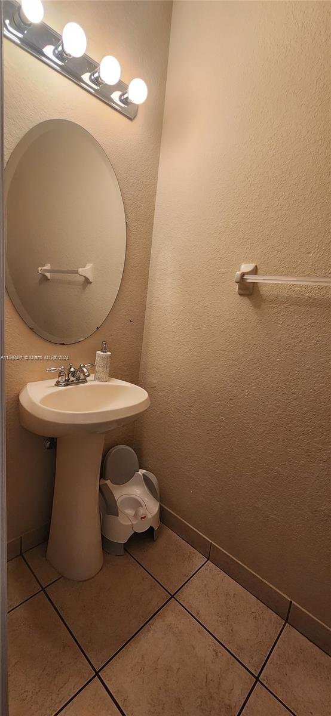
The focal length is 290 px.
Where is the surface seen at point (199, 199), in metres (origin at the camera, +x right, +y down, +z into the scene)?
(0.14, -0.64, 1.17)

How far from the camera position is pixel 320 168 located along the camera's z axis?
2.84 ft

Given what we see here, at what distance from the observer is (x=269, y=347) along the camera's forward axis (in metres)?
1.02

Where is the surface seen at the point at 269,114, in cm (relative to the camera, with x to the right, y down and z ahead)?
(34, -81, 96)

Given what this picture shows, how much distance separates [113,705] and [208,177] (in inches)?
67.6

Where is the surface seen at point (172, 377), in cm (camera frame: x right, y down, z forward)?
(3, 9, 135)

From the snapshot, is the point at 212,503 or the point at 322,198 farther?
the point at 212,503

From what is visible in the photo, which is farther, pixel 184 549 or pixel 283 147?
pixel 184 549

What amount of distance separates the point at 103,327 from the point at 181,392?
46cm

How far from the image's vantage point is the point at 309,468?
3.15 feet

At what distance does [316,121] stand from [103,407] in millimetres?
1186

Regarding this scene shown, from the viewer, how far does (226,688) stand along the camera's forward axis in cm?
85

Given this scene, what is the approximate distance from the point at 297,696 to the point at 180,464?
777 mm

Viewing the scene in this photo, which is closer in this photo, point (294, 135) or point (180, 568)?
point (294, 135)

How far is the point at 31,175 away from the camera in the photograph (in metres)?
0.98

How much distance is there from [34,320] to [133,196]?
0.70 metres

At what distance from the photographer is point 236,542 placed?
1173 millimetres

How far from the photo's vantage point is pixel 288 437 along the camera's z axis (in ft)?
3.28

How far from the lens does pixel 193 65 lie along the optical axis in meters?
1.17

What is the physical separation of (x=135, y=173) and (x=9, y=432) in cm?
118

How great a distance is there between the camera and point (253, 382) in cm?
107
